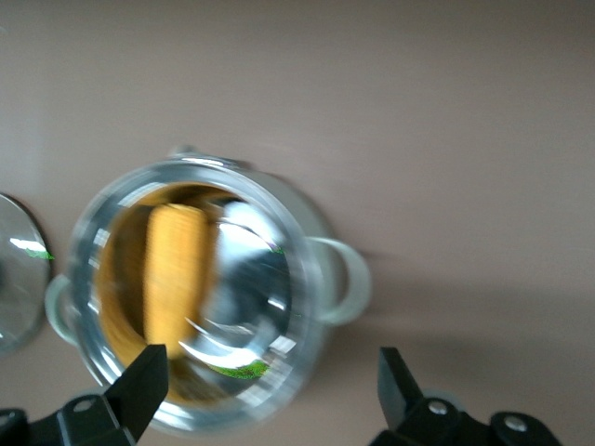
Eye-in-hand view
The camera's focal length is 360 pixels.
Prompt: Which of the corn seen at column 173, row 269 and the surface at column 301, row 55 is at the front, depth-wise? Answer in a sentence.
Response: Pretty sure it's the corn seen at column 173, row 269.

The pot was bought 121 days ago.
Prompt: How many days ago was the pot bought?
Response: The pot was bought 121 days ago.

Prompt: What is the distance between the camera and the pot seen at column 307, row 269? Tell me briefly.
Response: Estimated at 28.9 centimeters.

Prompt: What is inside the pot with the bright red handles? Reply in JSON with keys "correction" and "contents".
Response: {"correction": "The pot's handles are not bright red; they are pale, whitish.", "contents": "a yellow ear of corn"}

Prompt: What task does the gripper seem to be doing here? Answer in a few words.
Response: Putting corn in or taking it from a pot

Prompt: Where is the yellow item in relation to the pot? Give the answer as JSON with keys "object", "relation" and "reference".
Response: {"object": "yellow corn", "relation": "in", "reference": "pot"}

